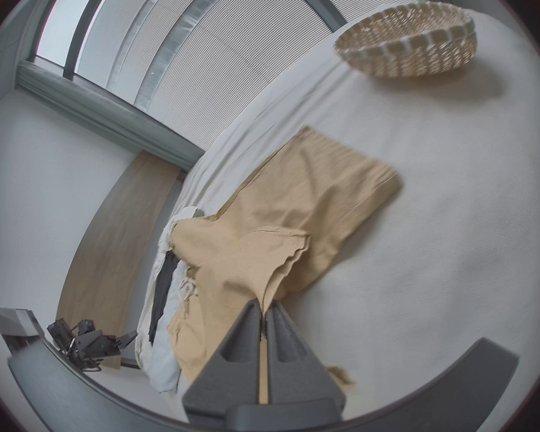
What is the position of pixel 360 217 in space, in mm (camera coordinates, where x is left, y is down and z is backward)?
(-86, 1, -140)

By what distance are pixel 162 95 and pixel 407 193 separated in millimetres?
1468

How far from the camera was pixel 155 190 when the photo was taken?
1023mm

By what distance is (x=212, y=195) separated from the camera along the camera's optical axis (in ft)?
1.677

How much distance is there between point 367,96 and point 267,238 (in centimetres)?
27.8

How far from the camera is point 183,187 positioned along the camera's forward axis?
1.103 m

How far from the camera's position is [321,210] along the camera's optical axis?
16.6 cm

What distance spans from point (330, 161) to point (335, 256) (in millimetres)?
124

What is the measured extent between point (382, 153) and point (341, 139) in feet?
0.239

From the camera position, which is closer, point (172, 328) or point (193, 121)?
point (172, 328)

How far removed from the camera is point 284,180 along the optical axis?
0.863 feet

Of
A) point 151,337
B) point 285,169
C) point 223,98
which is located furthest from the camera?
point 223,98

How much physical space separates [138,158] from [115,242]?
71.4 centimetres

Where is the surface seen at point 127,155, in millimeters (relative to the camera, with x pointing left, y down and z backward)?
(1206, -524, -1004)

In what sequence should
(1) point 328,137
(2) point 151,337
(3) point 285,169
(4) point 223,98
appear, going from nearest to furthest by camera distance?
(1) point 328,137 → (3) point 285,169 → (2) point 151,337 → (4) point 223,98

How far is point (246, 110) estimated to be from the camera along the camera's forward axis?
2.693 ft

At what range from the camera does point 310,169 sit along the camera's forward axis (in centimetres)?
22.6

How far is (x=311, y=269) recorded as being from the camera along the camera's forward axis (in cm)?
16.0

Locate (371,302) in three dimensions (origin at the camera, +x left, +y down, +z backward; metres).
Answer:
(-0.088, 0.073, -0.114)

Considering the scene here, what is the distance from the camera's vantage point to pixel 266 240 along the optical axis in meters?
0.163

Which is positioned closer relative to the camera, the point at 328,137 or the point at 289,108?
the point at 328,137

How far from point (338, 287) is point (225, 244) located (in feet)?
0.631

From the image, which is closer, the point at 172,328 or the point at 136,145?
the point at 172,328
